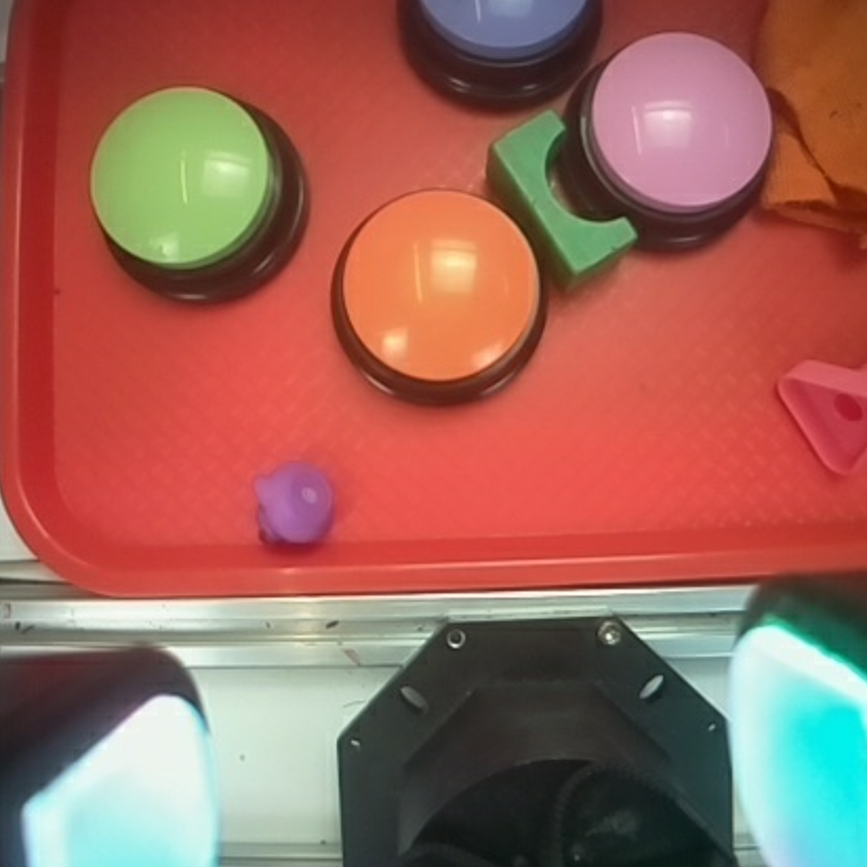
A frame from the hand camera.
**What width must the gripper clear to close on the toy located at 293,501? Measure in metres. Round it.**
Around 0.03 m across.

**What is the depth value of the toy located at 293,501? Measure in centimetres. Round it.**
That's 27 cm.

